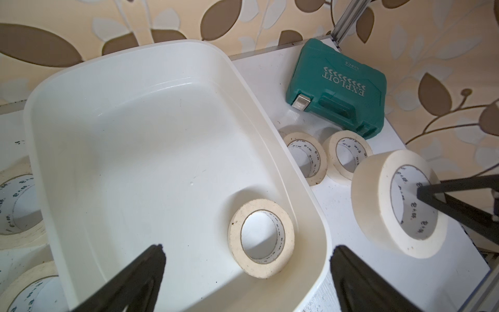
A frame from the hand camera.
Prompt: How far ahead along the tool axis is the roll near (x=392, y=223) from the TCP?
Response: 70 mm

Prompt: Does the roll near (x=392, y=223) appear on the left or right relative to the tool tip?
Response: right

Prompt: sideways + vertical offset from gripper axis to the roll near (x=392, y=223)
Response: 151 mm to the right, 54 mm down

